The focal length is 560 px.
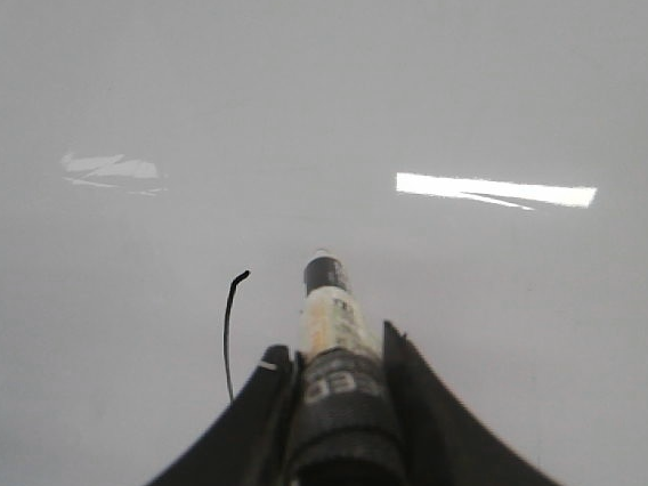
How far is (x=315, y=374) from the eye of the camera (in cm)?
9.8

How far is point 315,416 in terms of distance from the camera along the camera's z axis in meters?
0.085

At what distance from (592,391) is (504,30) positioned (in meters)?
0.238

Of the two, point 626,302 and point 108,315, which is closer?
point 626,302

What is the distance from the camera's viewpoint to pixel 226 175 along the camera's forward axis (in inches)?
15.88

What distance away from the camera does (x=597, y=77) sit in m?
0.352

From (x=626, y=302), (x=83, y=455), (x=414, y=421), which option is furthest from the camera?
(x=83, y=455)

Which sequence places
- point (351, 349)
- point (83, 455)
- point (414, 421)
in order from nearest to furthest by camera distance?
point (414, 421)
point (351, 349)
point (83, 455)

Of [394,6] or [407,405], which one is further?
[394,6]

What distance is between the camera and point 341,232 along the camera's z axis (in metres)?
0.388

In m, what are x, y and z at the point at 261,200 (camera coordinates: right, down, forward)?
(-0.044, -0.030, 0.399)

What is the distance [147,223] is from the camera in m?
0.416

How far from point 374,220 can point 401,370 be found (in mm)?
286

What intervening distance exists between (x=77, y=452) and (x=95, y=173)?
0.690 ft

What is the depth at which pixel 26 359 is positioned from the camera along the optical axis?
43.9 centimetres

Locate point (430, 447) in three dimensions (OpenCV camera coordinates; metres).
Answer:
(0.014, 0.028, 0.077)

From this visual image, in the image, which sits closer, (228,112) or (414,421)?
(414,421)

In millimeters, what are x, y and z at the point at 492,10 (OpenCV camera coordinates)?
(109, -151, 364)

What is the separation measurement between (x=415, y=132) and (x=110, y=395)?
0.294m

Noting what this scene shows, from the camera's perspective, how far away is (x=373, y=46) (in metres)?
0.380

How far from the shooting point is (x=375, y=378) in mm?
97

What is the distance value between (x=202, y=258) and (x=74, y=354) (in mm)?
125

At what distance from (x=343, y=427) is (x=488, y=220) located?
30.8 cm
